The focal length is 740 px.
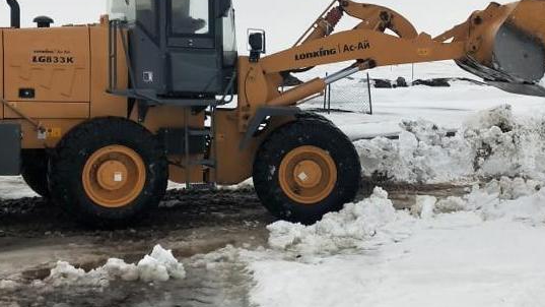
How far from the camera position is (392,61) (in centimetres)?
858

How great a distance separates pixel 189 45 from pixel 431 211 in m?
3.18

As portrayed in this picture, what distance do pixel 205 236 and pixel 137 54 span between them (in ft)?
6.79

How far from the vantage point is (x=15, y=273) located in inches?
243

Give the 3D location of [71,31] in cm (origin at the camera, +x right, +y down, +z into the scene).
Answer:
(-211, -129, 792)

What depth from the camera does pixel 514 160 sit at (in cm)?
1151

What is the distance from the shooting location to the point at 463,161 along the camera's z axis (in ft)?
38.6

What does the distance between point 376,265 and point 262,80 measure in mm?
3213

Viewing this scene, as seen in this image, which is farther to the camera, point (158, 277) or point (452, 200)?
point (452, 200)

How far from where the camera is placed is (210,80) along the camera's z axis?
321 inches

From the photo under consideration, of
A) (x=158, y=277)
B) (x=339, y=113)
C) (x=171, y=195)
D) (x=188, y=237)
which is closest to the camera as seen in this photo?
(x=158, y=277)

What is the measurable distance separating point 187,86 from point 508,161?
5.87 meters

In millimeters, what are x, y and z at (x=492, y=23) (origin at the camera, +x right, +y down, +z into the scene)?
(2560, -1507, 8407)

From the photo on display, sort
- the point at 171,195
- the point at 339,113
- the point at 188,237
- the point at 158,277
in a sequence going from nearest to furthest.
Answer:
the point at 158,277, the point at 188,237, the point at 171,195, the point at 339,113

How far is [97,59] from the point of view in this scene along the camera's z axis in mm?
7966

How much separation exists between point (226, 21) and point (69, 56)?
172 cm

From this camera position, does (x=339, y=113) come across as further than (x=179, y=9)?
Yes

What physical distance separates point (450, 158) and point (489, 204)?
12.8 ft

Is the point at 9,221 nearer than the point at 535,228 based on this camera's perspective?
No

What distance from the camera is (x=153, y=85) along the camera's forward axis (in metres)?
7.96

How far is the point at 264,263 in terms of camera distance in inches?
242

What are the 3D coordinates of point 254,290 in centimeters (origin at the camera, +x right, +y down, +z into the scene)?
(-13, 102, 552)

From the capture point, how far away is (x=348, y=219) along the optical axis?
7.78 meters
